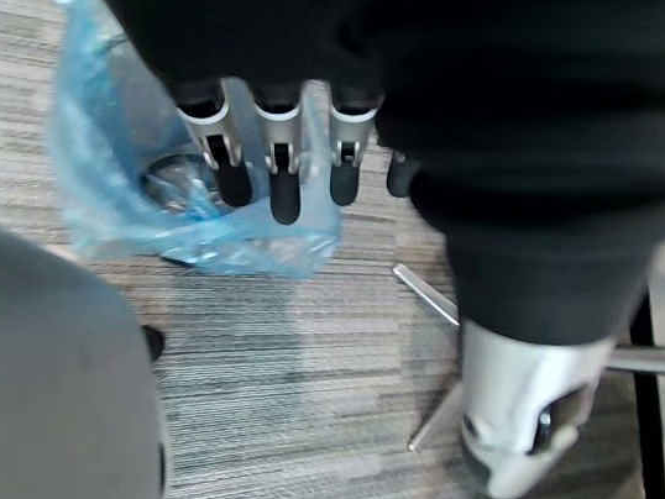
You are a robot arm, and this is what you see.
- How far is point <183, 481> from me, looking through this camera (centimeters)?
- From the look of it, point <183, 481> is 48.2 centimetres from the camera.
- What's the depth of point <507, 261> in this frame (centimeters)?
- From the viewpoint of this photo, point <507, 261> is 5.0 centimetres away.
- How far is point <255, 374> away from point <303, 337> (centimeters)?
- Between point <255, 374> and point <303, 337>, the distance is 9.2 centimetres.
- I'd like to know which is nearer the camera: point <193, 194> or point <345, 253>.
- Depth-wise, of point <193, 194> and point <345, 253>, the nearer is point <193, 194>.
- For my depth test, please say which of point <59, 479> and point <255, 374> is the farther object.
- Of point <59, 479> and point <255, 374>, the more remote from the camera is point <255, 374>.
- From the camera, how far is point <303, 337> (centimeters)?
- Measured from the camera, point <303, 337> is 58.1 centimetres away.
